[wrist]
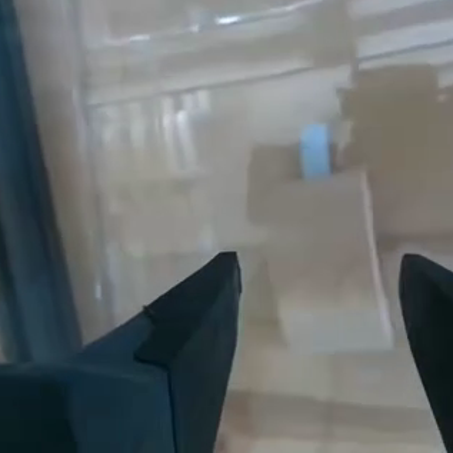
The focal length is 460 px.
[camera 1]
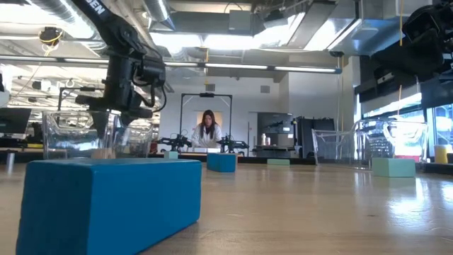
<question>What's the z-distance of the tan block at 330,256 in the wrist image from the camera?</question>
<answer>6.3 inches</answer>
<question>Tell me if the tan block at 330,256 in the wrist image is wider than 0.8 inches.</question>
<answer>yes</answer>
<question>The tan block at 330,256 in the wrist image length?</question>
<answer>2.4 inches</answer>
